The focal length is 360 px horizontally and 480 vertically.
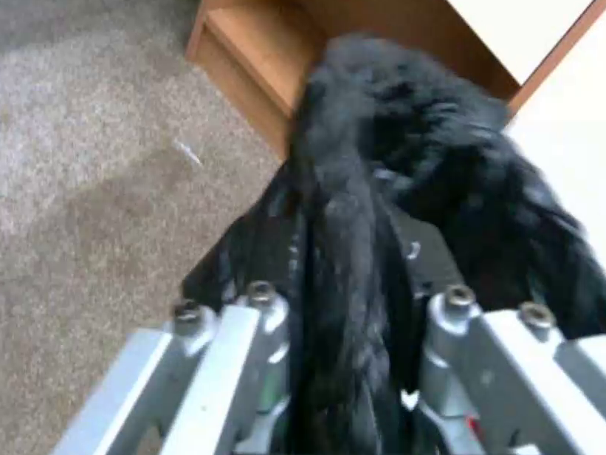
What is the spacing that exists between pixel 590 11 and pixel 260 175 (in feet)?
1.32

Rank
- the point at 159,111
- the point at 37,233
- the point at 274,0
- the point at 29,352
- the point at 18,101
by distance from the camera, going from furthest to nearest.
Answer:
the point at 274,0 → the point at 159,111 → the point at 18,101 → the point at 37,233 → the point at 29,352

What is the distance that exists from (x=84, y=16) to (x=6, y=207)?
0.840 ft

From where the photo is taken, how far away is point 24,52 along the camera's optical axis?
40.2 cm

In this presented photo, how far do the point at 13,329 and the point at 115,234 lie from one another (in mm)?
102

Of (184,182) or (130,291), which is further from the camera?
(184,182)

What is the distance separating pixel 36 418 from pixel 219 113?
361 mm

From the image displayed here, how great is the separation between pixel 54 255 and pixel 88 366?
8.3cm

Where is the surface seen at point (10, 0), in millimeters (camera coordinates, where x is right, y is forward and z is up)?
(-342, 426, 200)

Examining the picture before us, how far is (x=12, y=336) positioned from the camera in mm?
276

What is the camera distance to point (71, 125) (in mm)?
390

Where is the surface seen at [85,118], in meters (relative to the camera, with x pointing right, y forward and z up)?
(-0.241, 0.403, 0.091)

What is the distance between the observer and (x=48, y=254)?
317 mm

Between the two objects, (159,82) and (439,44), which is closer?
(159,82)

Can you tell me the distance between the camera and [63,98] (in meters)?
0.40

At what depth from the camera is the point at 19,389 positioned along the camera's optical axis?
0.868 feet

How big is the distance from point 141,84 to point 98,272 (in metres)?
0.22

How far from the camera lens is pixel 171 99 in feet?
1.61

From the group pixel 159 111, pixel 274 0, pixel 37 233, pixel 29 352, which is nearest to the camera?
pixel 29 352

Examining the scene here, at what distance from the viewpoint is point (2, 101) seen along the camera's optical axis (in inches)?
14.22

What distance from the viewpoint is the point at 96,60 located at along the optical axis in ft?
1.49

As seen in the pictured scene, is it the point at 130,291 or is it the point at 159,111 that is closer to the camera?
the point at 130,291

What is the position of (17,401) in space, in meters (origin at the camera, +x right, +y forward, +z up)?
(-0.202, 0.261, -0.092)
